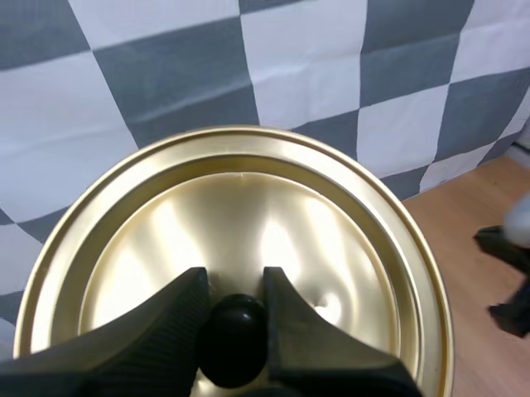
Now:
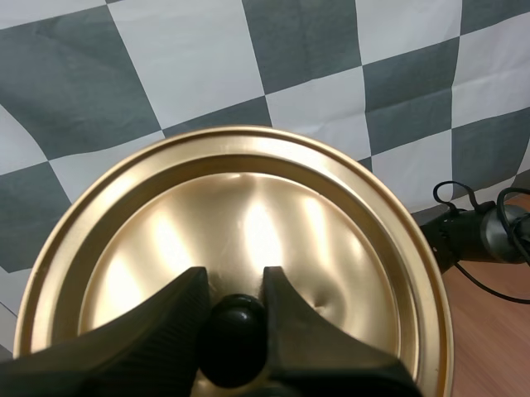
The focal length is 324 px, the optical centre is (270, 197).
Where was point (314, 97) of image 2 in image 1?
[302, 26]
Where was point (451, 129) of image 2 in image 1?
[449, 84]
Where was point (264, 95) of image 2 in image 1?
[239, 15]
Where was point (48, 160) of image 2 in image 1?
out of view
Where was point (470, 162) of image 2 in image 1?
[460, 124]
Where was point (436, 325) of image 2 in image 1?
moved
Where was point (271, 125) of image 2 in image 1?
[245, 58]
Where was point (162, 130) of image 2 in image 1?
[94, 51]
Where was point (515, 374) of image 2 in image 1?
[482, 347]
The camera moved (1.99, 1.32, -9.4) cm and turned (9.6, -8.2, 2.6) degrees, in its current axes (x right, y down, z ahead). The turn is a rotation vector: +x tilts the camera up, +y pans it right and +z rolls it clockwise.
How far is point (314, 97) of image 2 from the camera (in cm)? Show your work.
In image 1: (302, 26)
Lens distortion: small
With the camera's turn undone = (302, 26) rotated by (-9.6, 8.2, -2.6) degrees = (340, 85)
Disparity in x = 340 - 314 = 26 px
Pixels from centre = 340 - 270 = 70 px
Depth = (focal length · move right - pixels from centre · move ahead) / disparity = (324 · 1.99 - 70 · (-9.4)) / 26 = (644.76 - (-658)) / 26 = 1302.76 / 26 = 50.1 cm
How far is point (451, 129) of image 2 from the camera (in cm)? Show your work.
In image 1: (449, 84)
Lens distortion: small
With the camera's turn undone = (449, 84) rotated by (-9.6, 8.2, -2.6) degrees = (500, 125)
Disparity in x = 500 - 451 = 49 px
Pixels from centre = 500 - 270 = 230 px
Depth = (focal length · move right - pixels from centre · move ahead) / disparity = (324 · 1.99 - 230 · (-9.4)) / 49 = (644.76 - (-2162)) / 49 = 2806.76 / 49 = 57.3 cm
